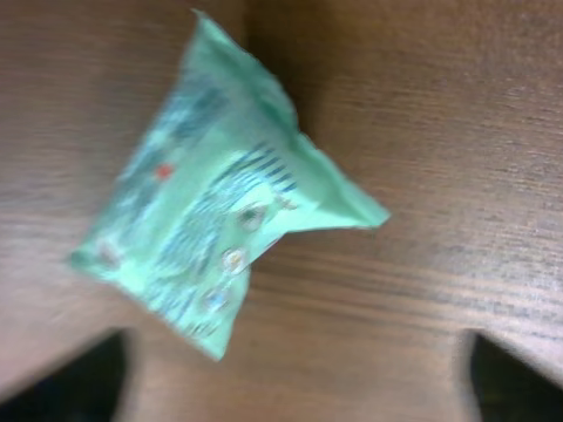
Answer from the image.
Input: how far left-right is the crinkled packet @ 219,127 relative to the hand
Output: Left: 2.0 centimetres
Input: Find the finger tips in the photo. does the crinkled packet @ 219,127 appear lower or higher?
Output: Higher
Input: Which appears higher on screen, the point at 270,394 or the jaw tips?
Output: The jaw tips
